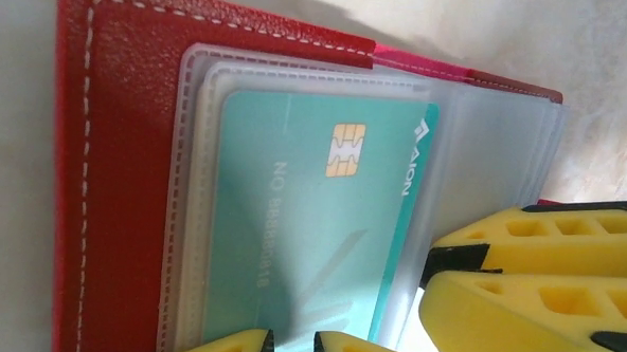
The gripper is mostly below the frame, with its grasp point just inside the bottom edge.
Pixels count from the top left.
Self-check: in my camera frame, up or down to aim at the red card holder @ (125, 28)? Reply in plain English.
In the camera picture, the jaws need to travel toward the red card holder by going up.

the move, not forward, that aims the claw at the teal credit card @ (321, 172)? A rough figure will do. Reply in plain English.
Lining the jaws up with the teal credit card requires a translation of 0.01 m right and 0.04 m up.

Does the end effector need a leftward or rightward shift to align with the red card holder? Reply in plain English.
Compared with the jaws, the red card holder is off to the left.

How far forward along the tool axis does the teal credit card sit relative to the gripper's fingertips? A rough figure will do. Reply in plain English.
The gripper's remaining advance to be level with the teal credit card is 0.01 m.

